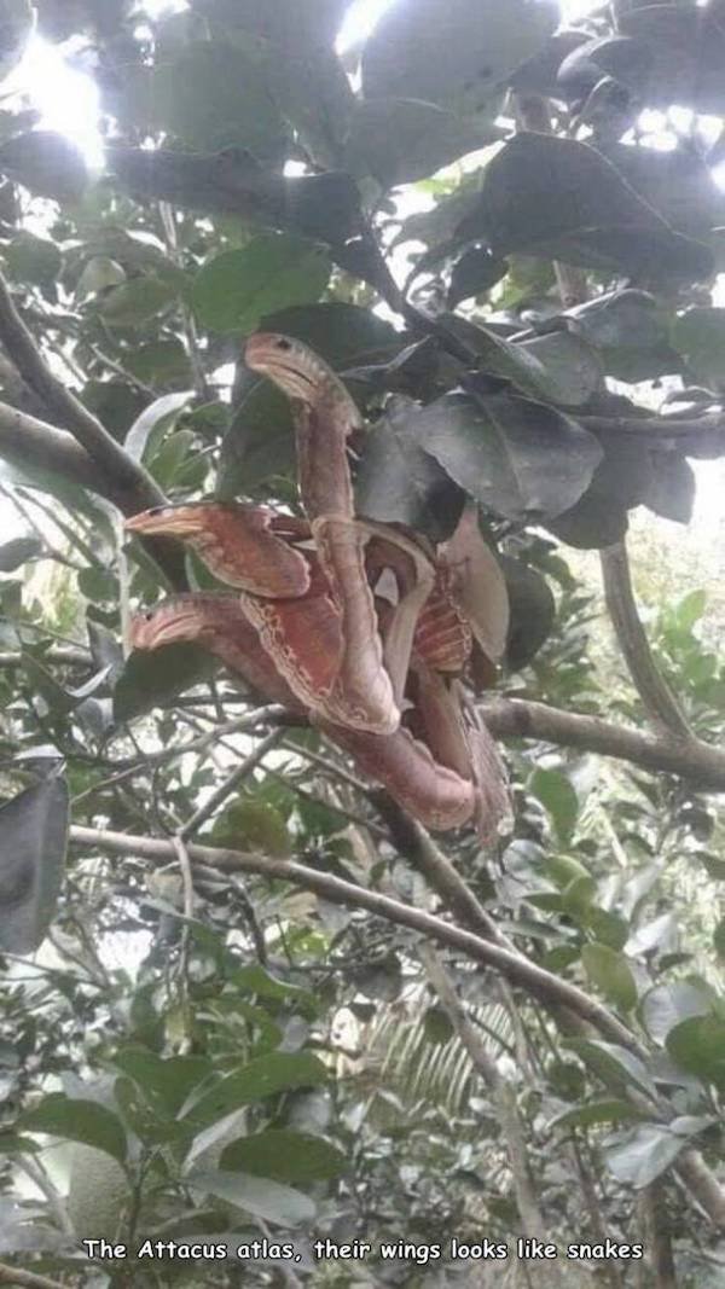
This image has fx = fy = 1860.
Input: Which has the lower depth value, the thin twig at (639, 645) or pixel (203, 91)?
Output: pixel (203, 91)
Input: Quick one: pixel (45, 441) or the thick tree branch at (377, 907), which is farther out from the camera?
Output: the thick tree branch at (377, 907)
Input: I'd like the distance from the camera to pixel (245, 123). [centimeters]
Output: around 55.0 cm
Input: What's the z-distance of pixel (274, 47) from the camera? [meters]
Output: around 0.533 m
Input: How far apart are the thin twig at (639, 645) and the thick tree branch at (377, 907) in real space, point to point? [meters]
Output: around 0.177 m
